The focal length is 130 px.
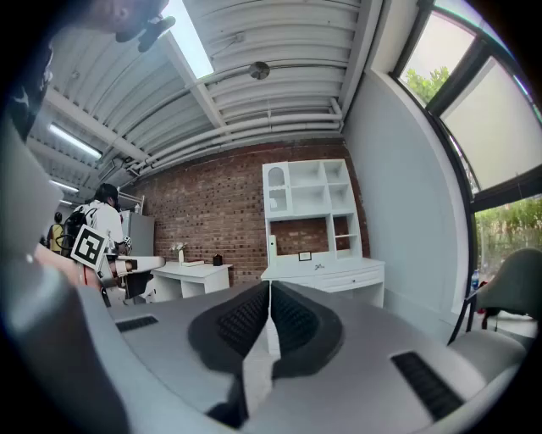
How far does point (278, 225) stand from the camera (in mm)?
1664

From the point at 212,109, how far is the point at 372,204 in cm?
252.3

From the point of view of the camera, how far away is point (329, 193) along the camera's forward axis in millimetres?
1355

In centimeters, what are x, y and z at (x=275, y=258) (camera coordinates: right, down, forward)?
(2.1, 43.0, 127.9)

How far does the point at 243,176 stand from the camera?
184.9cm

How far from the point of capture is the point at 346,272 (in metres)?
0.862

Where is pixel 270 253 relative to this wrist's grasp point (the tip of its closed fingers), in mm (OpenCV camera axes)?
(-25, 315, 1179)

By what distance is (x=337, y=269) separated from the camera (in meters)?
0.949

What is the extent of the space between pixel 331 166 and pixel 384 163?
0.635 metres

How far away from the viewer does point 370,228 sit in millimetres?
1481

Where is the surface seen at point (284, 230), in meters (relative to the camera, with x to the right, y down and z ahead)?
(0.136, 0.178, 1.644)

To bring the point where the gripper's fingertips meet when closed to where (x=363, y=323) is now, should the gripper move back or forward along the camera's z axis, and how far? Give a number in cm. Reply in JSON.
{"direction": "back", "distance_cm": 6.6}

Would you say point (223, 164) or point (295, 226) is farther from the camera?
point (223, 164)

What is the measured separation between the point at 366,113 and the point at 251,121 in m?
1.500

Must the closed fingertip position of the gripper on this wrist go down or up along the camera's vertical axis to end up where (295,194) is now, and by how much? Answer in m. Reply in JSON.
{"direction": "up", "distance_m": 0.348}

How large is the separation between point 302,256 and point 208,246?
1.308 m

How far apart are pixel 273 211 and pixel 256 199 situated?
0.492 m

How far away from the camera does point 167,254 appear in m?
1.754

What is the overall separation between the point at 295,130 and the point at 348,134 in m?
0.881

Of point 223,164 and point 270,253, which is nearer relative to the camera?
point 270,253

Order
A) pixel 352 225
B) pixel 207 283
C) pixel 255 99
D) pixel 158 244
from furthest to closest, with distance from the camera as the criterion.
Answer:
1. pixel 158 244
2. pixel 255 99
3. pixel 352 225
4. pixel 207 283

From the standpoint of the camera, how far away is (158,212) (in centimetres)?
192.8

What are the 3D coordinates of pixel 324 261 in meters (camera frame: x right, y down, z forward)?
(0.553, 0.479, 1.289)

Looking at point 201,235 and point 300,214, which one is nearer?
point 300,214

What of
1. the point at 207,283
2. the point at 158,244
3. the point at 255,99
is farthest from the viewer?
the point at 158,244

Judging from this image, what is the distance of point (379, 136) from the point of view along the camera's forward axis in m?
1.026

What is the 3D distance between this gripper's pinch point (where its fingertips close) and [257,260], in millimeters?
1604
